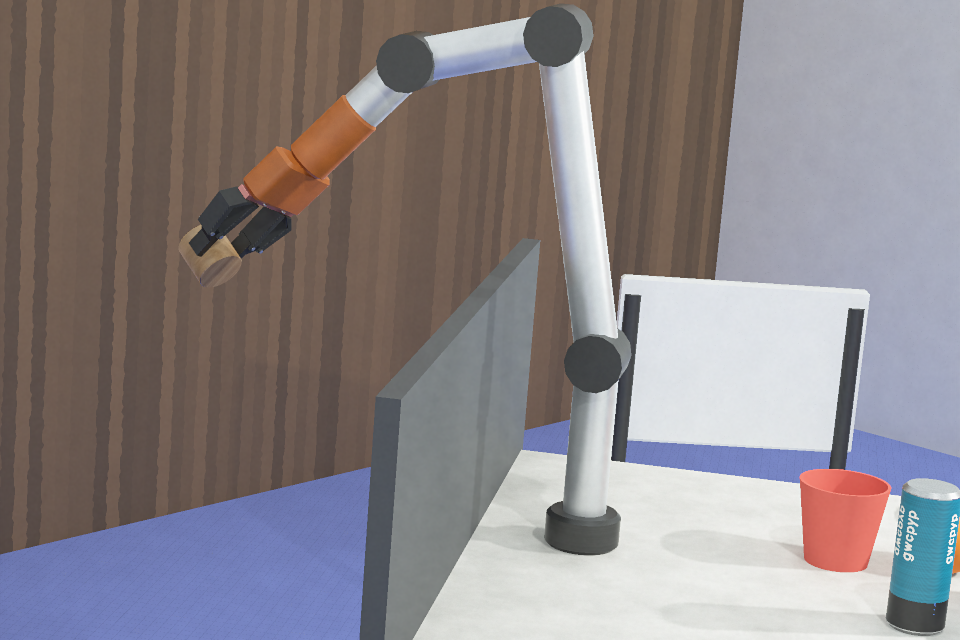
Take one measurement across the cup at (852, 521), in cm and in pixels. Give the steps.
Actual span ≈ 7.6 cm
Endpoints: (802, 521), (881, 521)
Span in the image = 881 − 802 = 79 px
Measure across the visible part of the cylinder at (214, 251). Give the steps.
Actual span ≈ 4.6 cm
Endpoints: (190, 268), (229, 242)
Span in the image = √((229 − 190)² + (268 − 242)²) = 47 px
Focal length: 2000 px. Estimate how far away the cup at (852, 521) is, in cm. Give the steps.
Distance from the camera = focal length × actual span / span in the image = 2000 × 7.6 / 79 = 192.4 cm
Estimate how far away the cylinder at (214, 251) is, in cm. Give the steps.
Distance from the camera = focal length × actual span / span in the image = 2000 × 4.6 / 47 = 195.7 cm
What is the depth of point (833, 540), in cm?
194.2
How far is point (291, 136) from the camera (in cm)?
463.9
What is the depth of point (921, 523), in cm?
177.4
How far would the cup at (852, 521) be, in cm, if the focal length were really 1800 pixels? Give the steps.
Distance from the camera = focal length × actual span / span in the image = 1800 × 7.6 / 79 = 173.2 cm
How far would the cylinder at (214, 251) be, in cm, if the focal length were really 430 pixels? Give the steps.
Distance from the camera = focal length × actual span / span in the image = 430 × 4.6 / 47 = 42.1 cm
